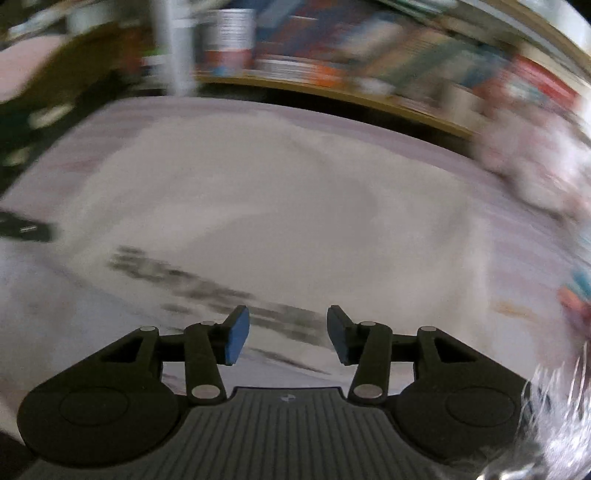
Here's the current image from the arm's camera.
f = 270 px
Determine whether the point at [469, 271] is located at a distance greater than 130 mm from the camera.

yes

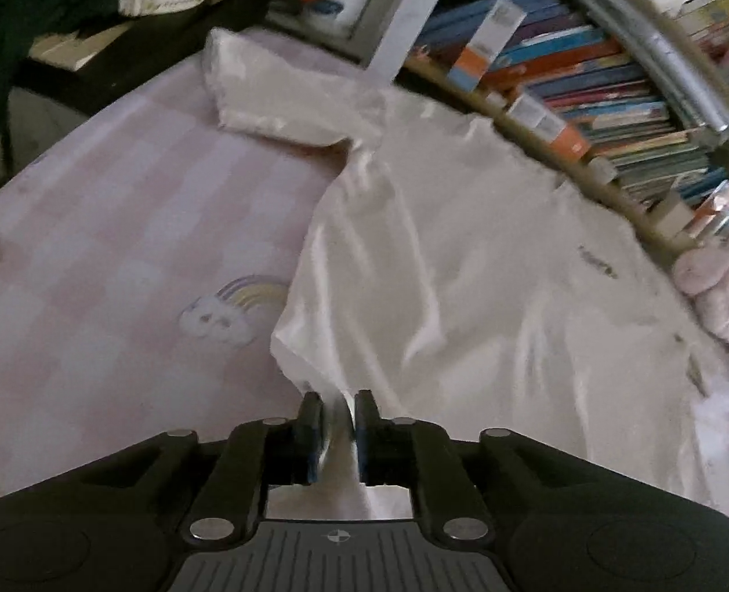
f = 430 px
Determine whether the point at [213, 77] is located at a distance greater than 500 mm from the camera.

no

